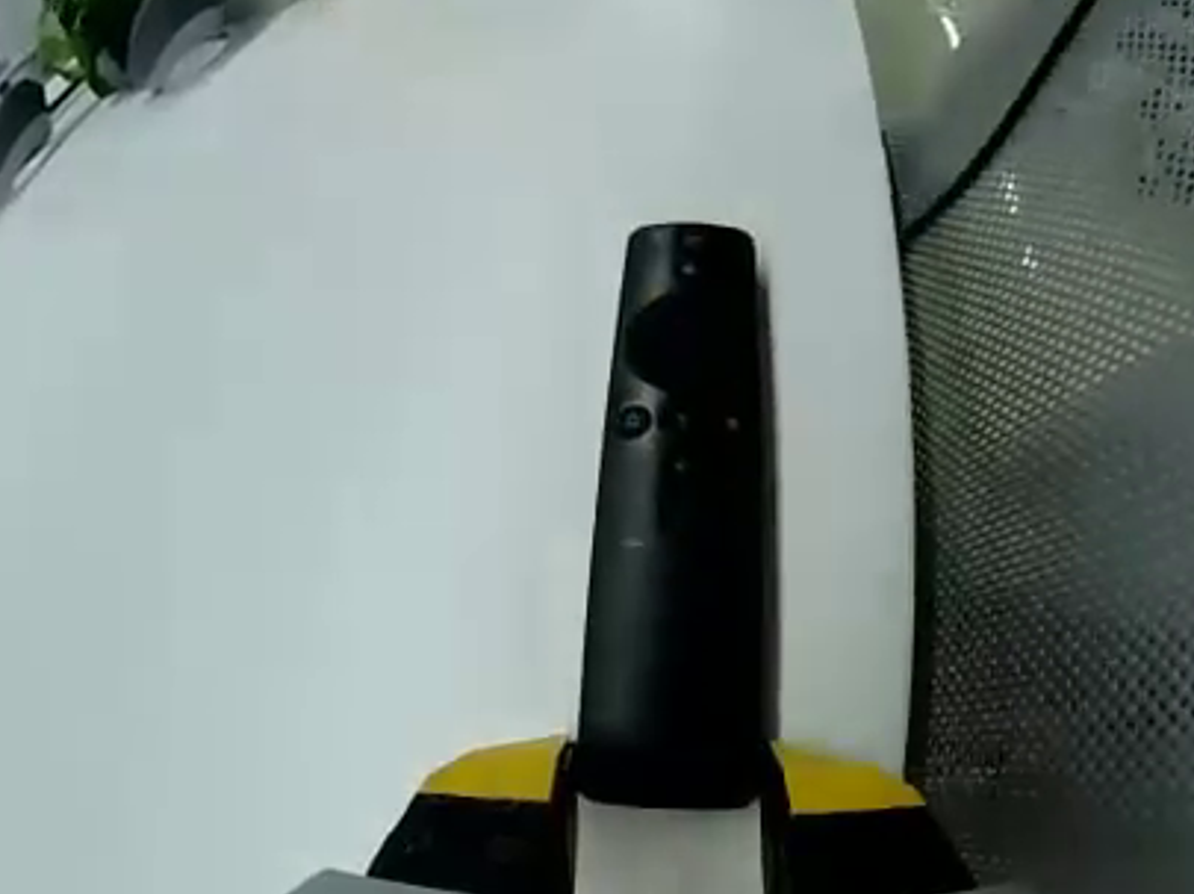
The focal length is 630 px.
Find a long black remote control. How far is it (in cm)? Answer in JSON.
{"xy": [673, 706], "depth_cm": 10.5}
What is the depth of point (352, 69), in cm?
26.2
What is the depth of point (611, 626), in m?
0.114
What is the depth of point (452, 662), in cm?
13.0
